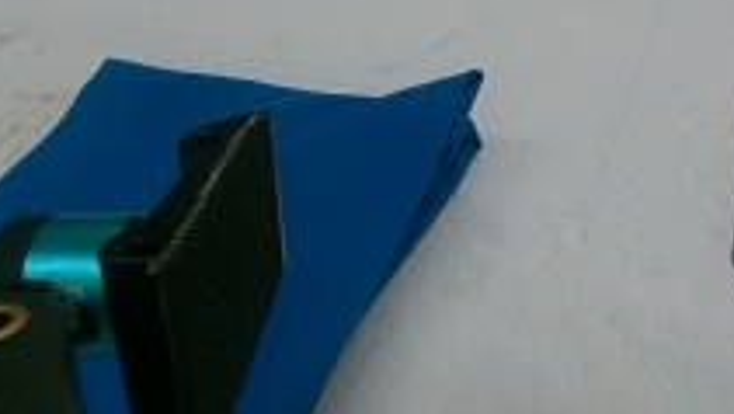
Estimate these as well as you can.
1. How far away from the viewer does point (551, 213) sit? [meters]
0.214 meters
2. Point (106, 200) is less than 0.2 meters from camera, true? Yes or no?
no
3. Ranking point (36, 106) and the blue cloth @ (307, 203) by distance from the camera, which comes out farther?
point (36, 106)
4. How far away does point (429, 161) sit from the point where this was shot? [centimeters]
22.2 centimeters
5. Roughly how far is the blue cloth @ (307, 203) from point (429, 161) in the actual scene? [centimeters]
3.9 centimeters
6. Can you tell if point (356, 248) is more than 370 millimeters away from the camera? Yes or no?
no
